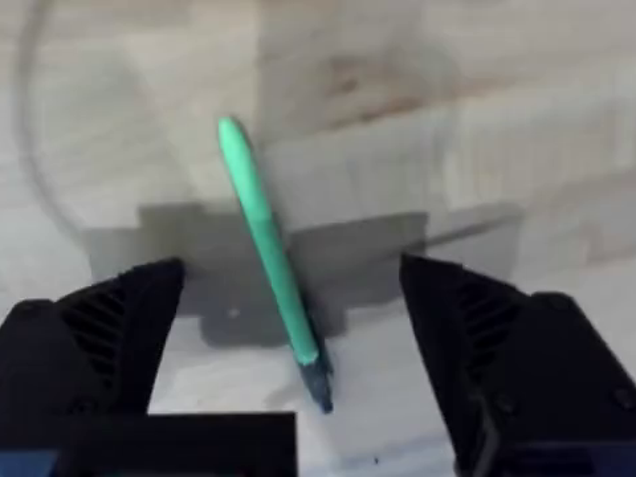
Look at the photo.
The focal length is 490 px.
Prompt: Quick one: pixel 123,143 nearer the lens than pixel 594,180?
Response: Yes.

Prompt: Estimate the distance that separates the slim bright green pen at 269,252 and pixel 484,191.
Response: The slim bright green pen at 269,252 and pixel 484,191 sit about 4 inches from each other.

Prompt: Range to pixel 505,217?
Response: The depth of pixel 505,217 is 9 inches.

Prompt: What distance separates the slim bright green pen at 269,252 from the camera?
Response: In this image, the depth of the slim bright green pen at 269,252 is roughly 8 inches.

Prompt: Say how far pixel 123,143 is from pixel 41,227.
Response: The actual distance between pixel 123,143 and pixel 41,227 is close to 2 inches.

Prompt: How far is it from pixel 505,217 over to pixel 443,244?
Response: A string stretched from pixel 505,217 to pixel 443,244 would measure 1 inch.

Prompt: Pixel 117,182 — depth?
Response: The distance from the camera to pixel 117,182 is 7 inches.

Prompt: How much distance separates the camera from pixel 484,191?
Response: The distance from the camera to pixel 484,191 comes out to 8 inches.

